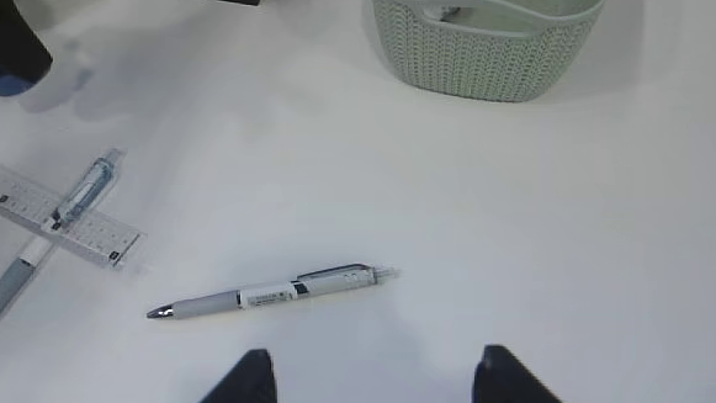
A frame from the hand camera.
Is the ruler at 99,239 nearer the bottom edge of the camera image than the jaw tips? no
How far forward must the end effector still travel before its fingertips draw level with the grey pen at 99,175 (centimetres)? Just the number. 29.4
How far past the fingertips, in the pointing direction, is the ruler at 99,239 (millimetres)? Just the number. 260
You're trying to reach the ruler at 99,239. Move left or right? left
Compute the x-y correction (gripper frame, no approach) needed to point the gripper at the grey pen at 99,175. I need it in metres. left: 0.177, then down: 0.058
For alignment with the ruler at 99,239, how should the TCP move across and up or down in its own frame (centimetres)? left: 17.0, then down: 8.9
